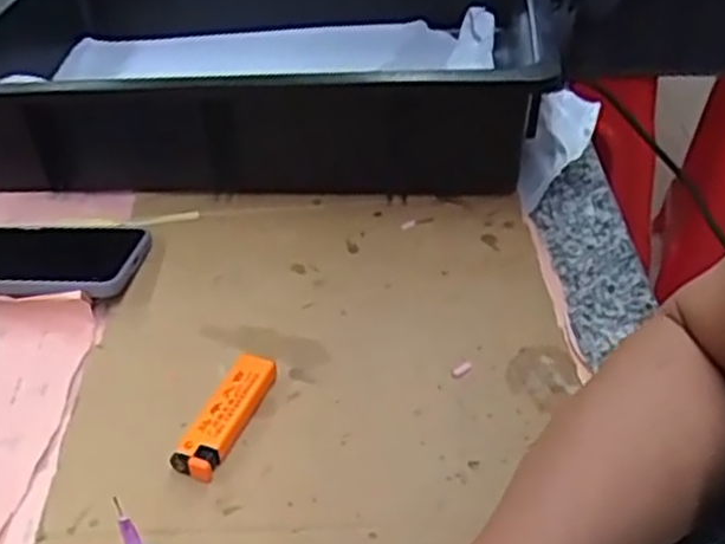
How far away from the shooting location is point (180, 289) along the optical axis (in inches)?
21.39

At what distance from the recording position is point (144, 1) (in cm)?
78.8

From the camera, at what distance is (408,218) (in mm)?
597

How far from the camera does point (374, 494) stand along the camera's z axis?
0.408 m

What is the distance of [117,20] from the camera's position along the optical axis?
0.809 meters

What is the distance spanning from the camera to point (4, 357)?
49.6cm

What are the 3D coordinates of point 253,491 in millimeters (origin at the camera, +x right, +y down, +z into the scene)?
(-55, 110, 413)

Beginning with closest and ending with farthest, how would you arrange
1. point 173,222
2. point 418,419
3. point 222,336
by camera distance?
point 418,419 < point 222,336 < point 173,222

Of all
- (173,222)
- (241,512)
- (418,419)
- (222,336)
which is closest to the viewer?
(241,512)

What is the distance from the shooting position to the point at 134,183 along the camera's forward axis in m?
0.625

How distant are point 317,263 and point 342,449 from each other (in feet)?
0.530

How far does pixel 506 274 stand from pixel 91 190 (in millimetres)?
317

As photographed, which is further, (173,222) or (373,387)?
(173,222)

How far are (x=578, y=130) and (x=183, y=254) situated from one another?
0.972ft

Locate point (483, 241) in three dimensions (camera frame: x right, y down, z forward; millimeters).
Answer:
(81, -20, 580)

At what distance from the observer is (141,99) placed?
0.551m

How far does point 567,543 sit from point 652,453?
0.061 metres

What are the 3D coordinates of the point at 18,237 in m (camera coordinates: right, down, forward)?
(-0.248, -0.025, 0.592)

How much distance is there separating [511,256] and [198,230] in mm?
220

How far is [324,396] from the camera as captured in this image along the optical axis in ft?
1.531

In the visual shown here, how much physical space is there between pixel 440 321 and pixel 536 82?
0.166m

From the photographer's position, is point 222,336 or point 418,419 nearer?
point 418,419

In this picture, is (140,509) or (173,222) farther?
(173,222)
